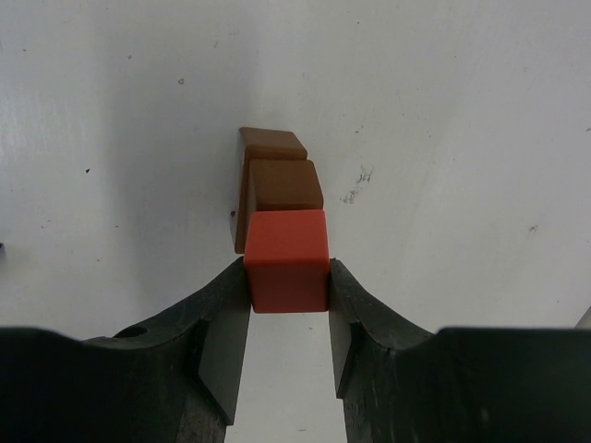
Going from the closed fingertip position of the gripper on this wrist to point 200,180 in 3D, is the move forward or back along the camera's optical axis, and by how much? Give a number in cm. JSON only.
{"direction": "forward", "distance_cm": 4.4}

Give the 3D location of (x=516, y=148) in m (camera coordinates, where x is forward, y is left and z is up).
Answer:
(0.241, -0.143, 0.047)

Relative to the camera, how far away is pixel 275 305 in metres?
0.14

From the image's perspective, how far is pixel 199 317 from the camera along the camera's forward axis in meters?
0.08

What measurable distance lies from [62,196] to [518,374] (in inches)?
8.02

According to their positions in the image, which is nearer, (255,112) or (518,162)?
(255,112)

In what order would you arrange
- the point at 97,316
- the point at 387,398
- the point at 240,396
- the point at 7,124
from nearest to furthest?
1. the point at 387,398
2. the point at 7,124
3. the point at 97,316
4. the point at 240,396

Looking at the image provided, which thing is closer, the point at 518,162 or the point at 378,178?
the point at 378,178

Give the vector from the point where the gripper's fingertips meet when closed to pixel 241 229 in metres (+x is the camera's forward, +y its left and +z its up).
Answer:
(0.032, 0.025, 0.014)

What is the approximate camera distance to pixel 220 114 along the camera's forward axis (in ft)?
0.58

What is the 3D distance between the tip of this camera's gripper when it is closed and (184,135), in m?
0.09

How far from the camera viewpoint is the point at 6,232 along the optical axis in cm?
18.0

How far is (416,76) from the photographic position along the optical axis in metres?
0.20

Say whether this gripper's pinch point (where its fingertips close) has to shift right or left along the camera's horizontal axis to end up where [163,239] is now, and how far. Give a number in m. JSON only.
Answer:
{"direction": "left", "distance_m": 0.074}

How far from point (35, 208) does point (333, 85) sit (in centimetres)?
16.2

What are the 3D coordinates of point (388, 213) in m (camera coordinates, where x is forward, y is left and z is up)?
(0.241, -0.056, 0.003)

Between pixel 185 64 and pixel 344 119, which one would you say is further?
pixel 344 119

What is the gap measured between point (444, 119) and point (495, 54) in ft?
0.14

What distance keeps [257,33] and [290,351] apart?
0.23 m

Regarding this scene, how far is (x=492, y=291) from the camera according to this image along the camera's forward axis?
31.9cm

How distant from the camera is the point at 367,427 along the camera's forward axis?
0.07 meters

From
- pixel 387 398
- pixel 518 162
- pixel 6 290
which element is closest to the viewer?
pixel 387 398

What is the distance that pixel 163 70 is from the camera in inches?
6.37

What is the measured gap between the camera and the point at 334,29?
172 millimetres

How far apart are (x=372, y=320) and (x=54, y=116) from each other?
6.43 inches

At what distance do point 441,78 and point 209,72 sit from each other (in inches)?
4.94

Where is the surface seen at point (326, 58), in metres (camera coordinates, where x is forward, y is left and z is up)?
(0.178, -0.011, 0.079)
